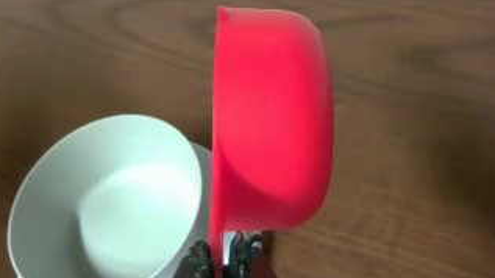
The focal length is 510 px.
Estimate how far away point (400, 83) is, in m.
0.386
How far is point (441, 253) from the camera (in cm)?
30.4
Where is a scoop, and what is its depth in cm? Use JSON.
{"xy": [270, 160], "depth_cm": 9.2}
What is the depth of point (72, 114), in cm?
46.6
